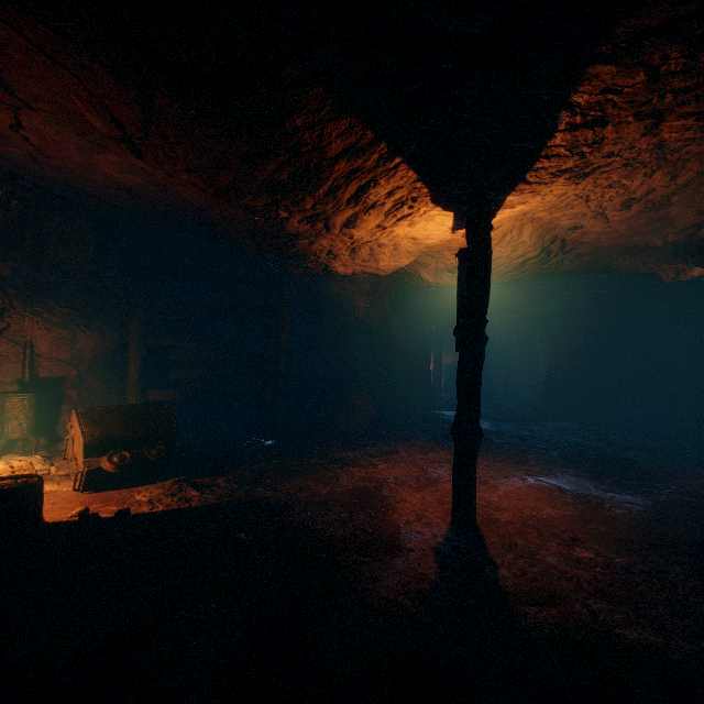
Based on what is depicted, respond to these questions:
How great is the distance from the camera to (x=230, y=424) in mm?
10008

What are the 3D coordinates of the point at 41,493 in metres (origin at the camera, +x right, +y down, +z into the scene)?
(-3.61, 1.64, 4.09)

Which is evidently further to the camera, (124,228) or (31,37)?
(124,228)

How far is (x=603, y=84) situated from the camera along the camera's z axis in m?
2.97

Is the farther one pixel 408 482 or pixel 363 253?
pixel 363 253

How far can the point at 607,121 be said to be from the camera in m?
3.49

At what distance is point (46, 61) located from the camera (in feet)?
9.60

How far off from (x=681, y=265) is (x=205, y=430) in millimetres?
11885

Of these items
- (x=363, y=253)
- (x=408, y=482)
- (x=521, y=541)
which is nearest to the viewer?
(x=521, y=541)

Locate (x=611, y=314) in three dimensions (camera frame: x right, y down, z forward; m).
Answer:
(9.92, -1.45, 13.48)

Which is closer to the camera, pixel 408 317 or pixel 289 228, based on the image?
pixel 289 228

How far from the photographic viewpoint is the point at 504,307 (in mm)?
14906

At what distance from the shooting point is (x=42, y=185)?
6.52 meters

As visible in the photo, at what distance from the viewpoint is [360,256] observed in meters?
7.69

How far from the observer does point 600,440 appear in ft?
36.6

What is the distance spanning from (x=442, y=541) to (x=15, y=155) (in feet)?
27.8

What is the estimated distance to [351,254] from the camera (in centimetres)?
746

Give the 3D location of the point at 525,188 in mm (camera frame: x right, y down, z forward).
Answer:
(2349, -2215, 4773)

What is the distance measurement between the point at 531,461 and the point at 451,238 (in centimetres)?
553

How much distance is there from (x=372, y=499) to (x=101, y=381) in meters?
7.57

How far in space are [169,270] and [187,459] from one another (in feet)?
15.3

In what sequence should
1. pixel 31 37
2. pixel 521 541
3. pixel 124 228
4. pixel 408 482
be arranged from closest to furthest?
pixel 31 37 < pixel 521 541 < pixel 408 482 < pixel 124 228

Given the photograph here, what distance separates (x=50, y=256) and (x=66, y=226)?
1.00m
